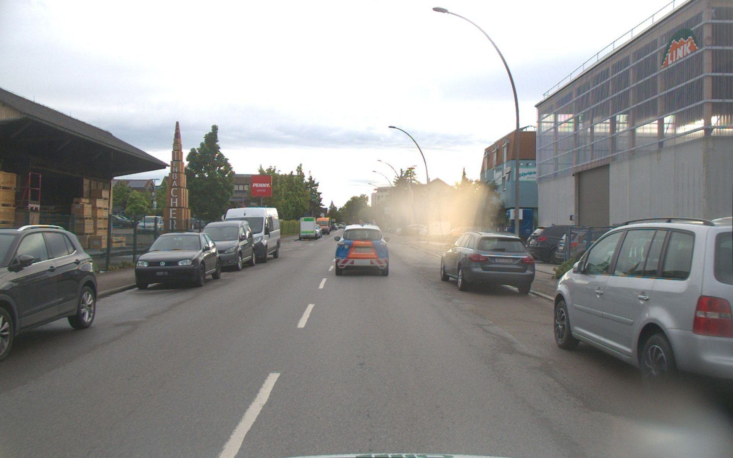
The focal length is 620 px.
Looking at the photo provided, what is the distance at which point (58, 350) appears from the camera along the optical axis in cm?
801

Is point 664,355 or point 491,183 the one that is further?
point 491,183

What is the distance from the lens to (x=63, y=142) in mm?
34662

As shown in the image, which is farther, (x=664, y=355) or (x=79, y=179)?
(x=79, y=179)

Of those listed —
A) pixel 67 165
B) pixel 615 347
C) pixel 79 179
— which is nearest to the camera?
pixel 615 347

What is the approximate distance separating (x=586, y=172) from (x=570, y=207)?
3.46 m

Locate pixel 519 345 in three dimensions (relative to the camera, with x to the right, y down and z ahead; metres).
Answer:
(1.93, 1.51, 8.09)

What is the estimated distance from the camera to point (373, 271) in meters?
20.4

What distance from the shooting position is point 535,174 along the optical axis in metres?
65.5

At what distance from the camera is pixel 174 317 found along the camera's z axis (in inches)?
431

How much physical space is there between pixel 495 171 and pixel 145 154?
44273 millimetres

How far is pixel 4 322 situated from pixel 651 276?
731 cm

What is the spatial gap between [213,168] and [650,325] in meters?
44.9

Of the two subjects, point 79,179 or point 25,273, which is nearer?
point 25,273

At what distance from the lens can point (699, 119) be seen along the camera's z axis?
2998cm

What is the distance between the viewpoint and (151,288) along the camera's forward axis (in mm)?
16382

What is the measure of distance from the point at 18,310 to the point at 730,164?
3089cm

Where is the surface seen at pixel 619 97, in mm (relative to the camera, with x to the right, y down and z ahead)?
(15573, -7713, 38937)

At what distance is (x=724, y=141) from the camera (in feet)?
96.7

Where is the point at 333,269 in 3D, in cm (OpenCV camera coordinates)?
(-140, 150, 2213)

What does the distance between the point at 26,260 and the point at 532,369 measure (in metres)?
6.43

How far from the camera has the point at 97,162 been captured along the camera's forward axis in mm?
39134

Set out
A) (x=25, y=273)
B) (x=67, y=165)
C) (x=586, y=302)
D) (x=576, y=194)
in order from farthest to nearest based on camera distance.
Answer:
(x=576, y=194) > (x=67, y=165) > (x=25, y=273) > (x=586, y=302)
